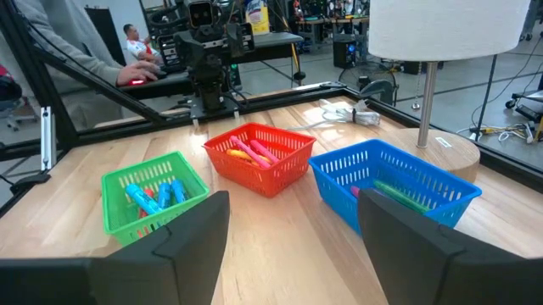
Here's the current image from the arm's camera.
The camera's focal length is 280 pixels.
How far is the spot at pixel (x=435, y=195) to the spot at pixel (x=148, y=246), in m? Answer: 0.327 m.
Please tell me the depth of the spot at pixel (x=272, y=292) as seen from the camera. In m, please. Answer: 0.256 m.
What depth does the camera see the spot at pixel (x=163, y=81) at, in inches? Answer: 39.7 in.
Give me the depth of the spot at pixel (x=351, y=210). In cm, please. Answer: 29.6 cm.
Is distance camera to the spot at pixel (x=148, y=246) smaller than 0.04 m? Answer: No.
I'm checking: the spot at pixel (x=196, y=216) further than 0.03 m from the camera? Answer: Yes.
